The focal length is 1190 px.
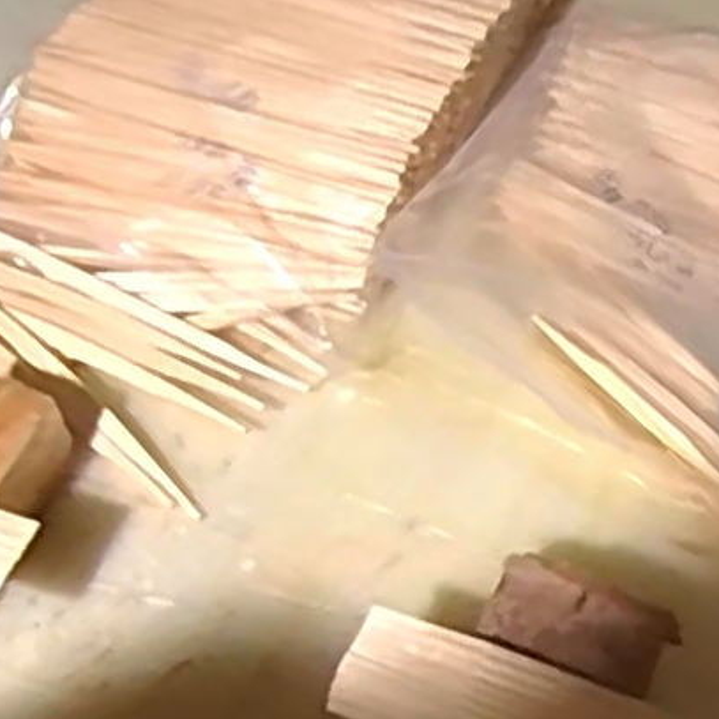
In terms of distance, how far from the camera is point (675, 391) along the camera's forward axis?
0.666 metres

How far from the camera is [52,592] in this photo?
0.616 metres

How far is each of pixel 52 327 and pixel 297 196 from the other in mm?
162

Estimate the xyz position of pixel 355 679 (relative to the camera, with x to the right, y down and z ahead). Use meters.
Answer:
(-0.001, 0.140, 0.520)

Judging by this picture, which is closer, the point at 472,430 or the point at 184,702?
the point at 184,702

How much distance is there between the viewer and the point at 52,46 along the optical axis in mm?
744

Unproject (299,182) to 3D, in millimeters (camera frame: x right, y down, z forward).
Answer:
(-34, -102, 693)

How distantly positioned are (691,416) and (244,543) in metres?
0.257

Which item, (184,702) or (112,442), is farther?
(112,442)

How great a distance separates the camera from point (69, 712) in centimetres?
58.7

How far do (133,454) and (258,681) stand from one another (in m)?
0.147

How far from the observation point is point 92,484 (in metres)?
0.648

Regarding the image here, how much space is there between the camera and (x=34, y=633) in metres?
0.606

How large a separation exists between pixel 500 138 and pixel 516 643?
33.2 cm

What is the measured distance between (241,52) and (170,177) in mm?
95

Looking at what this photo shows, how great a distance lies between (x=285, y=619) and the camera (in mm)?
607

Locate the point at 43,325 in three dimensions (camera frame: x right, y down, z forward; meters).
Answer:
(-0.184, -0.019, 0.704)

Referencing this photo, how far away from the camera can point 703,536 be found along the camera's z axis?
0.630m

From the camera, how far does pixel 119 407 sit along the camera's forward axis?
67.2 cm

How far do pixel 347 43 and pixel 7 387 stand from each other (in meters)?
0.301

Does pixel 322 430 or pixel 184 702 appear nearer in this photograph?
pixel 184 702
